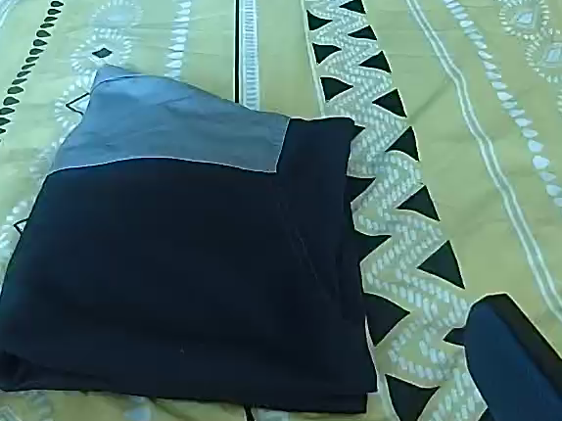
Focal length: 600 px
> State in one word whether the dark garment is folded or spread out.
Folded
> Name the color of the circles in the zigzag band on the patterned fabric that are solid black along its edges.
The solid black shapes along the edges of the zigzag band are triangles, not circles.
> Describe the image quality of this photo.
The photo is somewhat soft and grainy, with a cool color cast.
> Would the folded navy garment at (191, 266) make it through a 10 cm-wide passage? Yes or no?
No.
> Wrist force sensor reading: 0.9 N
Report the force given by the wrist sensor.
0.9 N
